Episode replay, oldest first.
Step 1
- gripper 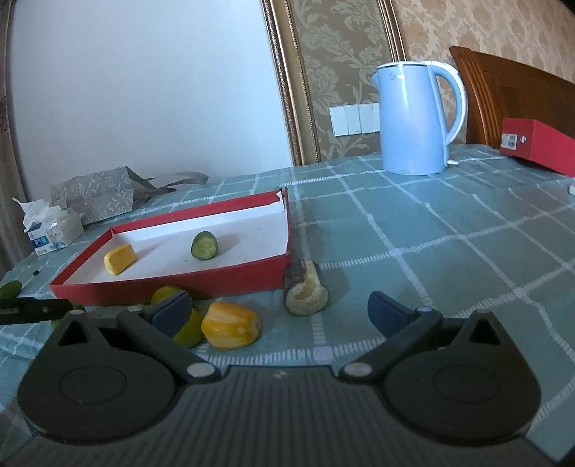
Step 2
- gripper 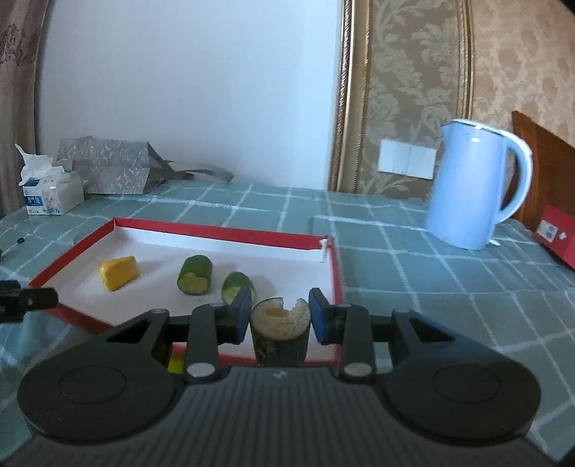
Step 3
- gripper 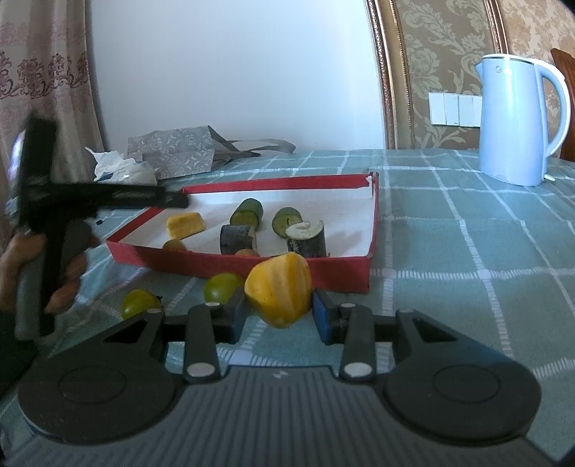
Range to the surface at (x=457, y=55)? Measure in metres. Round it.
0.48
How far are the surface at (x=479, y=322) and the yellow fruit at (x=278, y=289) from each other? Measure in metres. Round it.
0.15
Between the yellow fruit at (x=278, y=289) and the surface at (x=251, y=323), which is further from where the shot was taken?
surface at (x=251, y=323)
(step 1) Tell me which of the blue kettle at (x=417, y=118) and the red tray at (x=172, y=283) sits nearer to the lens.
red tray
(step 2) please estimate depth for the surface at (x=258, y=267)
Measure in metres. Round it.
0.32
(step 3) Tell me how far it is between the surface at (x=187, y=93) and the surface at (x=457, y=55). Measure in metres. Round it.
0.90
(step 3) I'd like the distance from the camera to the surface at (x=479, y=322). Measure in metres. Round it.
0.14
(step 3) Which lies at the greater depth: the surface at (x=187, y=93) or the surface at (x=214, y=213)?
surface at (x=187, y=93)
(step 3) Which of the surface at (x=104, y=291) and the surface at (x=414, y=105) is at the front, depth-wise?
surface at (x=104, y=291)
